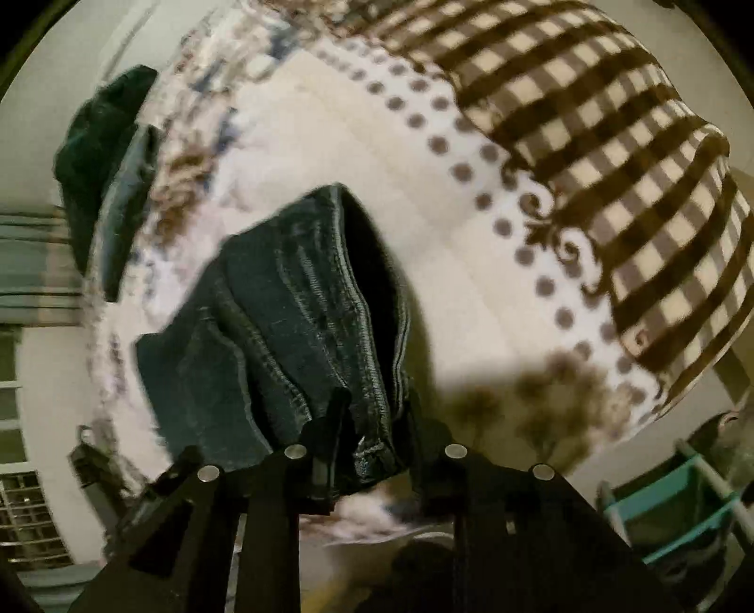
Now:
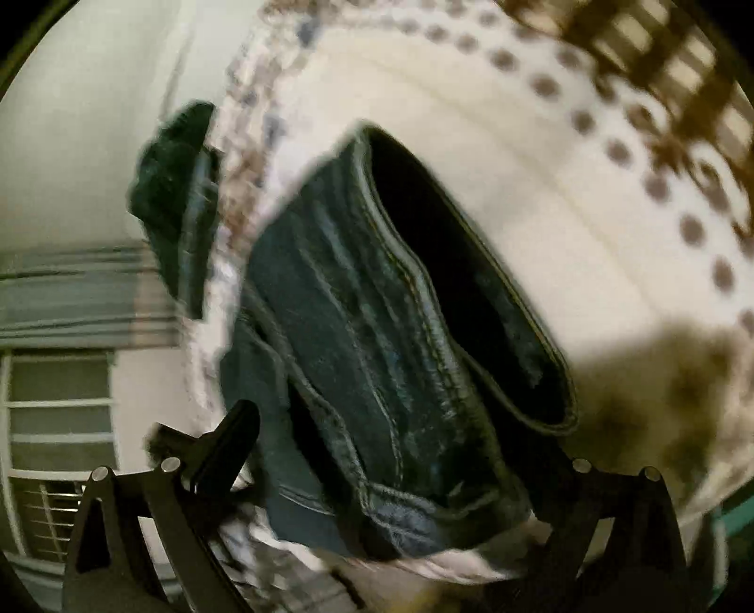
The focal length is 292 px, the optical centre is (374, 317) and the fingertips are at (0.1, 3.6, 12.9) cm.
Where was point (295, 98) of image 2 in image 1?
[256, 111]
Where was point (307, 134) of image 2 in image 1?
[263, 154]
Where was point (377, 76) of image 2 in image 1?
[339, 122]
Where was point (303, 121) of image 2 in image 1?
[260, 139]
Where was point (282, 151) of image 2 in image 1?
[235, 163]
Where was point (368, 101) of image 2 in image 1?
[325, 144]
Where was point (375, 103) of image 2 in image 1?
[331, 148]
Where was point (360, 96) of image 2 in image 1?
[319, 137]
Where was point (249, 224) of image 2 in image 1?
[190, 222]
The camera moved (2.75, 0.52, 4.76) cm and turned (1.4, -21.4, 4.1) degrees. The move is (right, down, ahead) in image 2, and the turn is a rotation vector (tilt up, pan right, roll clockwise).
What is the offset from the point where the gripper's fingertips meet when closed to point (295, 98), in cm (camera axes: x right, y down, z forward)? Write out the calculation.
Match in image 1: (256, 111)
Lens distortion: too large to triangulate
Depth ~ 19.4 cm
Right of the camera ~ -6.8 cm
Down from the camera ~ -19.0 cm
From the fingertips = (right, down, depth) - fingertips = (-6.8, -19.0, 19.4) - (0.1, 3.6, 12.9) = (-6.9, -22.6, 6.5) cm
Between the fingers? no
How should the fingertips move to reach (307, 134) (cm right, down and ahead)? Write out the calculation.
Match in image 1: (263, 154)
Lens distortion: too large to triangulate
Depth ~ 17.8 cm
Right of the camera ~ -4.9 cm
Down from the camera ~ -13.3 cm
From the fingertips = (right, down, depth) - fingertips = (-4.9, -13.3, 17.8) - (0.1, 3.6, 12.9) = (-5.0, -16.9, 4.9) cm
Between the fingers? no
